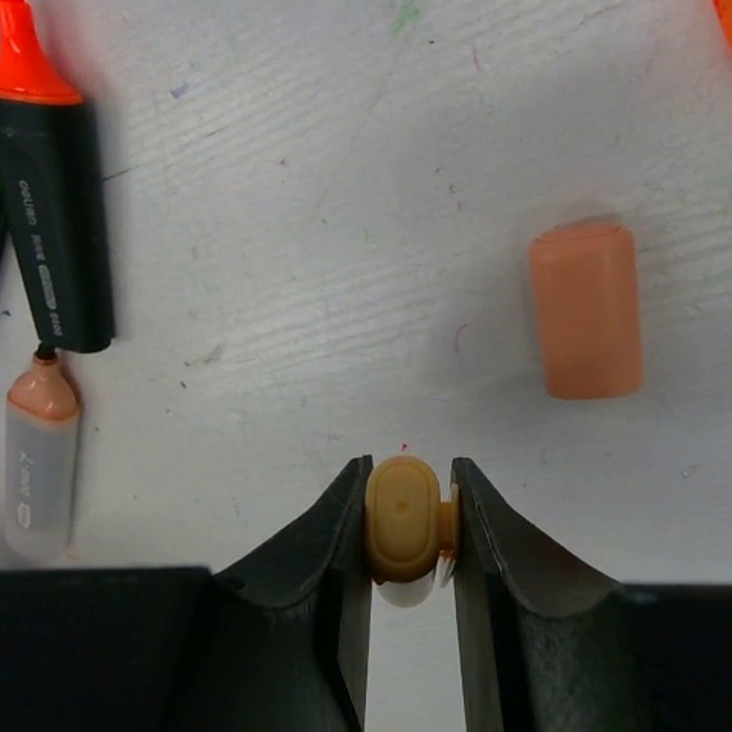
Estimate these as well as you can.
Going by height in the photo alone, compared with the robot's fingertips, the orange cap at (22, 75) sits higher.
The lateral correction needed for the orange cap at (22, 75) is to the left.
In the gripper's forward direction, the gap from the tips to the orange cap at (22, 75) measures 0.07 metres.
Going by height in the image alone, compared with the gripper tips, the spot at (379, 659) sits lower.
